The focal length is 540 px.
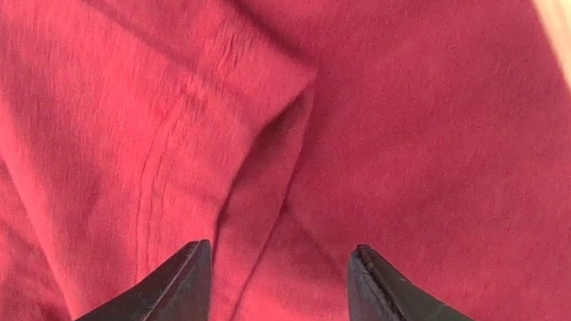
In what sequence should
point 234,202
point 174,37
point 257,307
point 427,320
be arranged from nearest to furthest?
point 427,320, point 174,37, point 234,202, point 257,307

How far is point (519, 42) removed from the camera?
0.144 meters

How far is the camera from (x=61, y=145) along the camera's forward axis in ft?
0.533

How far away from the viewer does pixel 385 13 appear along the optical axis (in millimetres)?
144

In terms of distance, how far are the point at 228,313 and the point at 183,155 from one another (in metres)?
0.066

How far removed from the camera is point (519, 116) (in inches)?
6.10

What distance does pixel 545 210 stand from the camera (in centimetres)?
16.9

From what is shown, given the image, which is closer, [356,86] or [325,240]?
[356,86]

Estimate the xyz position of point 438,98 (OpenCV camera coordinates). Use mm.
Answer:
(43, -17, 154)

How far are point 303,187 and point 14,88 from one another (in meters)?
0.090

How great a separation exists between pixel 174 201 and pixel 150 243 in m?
0.019

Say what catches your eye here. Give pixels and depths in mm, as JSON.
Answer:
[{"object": "shirt", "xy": [66, 84], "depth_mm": 154}]

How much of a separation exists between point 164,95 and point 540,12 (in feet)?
0.339

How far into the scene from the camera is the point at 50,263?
0.183 metres

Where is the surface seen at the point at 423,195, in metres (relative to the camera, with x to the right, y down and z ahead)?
(0.044, 0.011, 0.170)

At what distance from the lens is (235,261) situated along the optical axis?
0.181 meters

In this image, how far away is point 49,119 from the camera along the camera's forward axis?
15.8 cm

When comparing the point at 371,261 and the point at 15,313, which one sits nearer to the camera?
the point at 371,261
